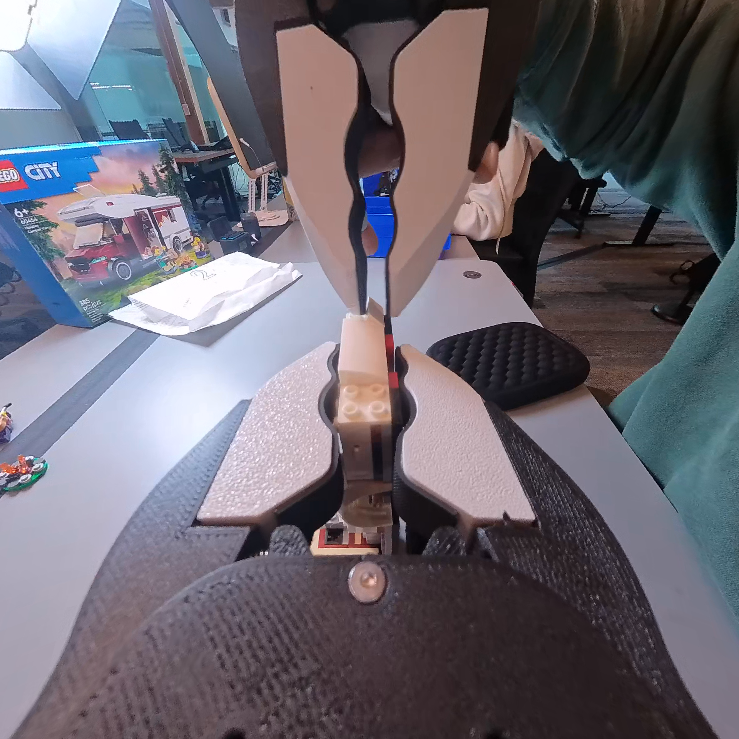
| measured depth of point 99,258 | 47.3 cm. |
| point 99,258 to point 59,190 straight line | 9.1 cm. |
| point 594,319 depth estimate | 189.1 cm. |
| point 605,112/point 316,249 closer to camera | Point 316,249. |
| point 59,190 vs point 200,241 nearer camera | Point 59,190. |
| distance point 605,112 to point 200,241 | 64.5 cm. |
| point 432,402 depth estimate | 9.4 cm. |
